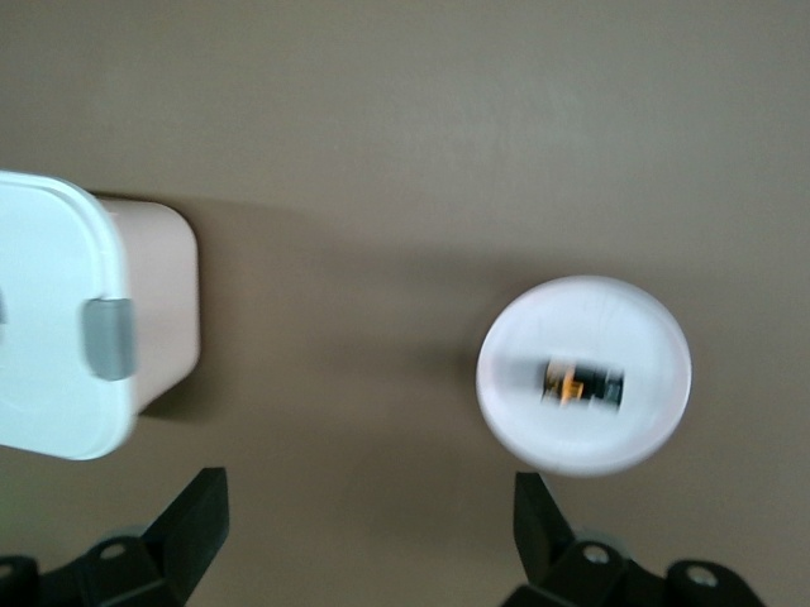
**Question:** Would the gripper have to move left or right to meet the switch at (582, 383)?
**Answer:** Right, as far as I can tell.

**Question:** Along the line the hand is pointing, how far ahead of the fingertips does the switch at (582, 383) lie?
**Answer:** About 10.1 inches.

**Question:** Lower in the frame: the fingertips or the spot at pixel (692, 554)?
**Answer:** The spot at pixel (692, 554) is lower in the frame.

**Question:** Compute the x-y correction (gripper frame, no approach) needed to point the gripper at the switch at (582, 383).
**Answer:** Move 6.5 inches right and 1.5 inches down.

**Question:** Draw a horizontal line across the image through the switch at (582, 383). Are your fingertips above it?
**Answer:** No.

